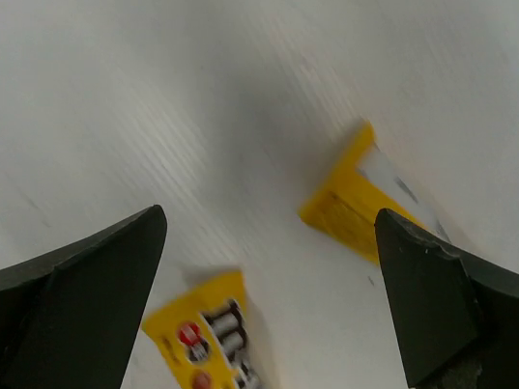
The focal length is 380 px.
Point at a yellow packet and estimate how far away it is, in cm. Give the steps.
Pixel: (198, 332)
Edge pixels: (161, 353), (246, 335)
Size in pixels = √((246 − 161)² + (353 − 335)²) = 87 px
True size ≈ 4.9 cm
Depth = focal length × true size ÷ size in pixels = 380 × 4.9 ÷ 87 = 21.4 cm
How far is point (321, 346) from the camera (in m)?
0.25
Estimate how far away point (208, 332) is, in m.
0.21
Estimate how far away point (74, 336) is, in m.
0.09
